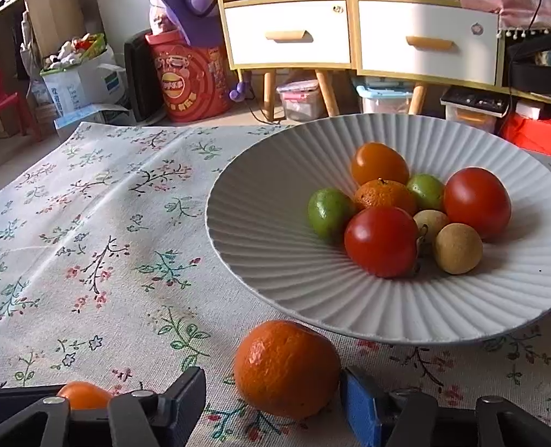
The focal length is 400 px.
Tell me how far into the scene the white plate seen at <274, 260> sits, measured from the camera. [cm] 19.3 centimeters.
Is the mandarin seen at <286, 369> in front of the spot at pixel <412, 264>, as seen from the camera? Yep.
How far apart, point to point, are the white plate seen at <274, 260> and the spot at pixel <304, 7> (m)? 0.985 meters.
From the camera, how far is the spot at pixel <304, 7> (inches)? 38.2 inches.
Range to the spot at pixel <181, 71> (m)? 1.268 meters.
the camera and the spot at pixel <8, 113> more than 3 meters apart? Nope.
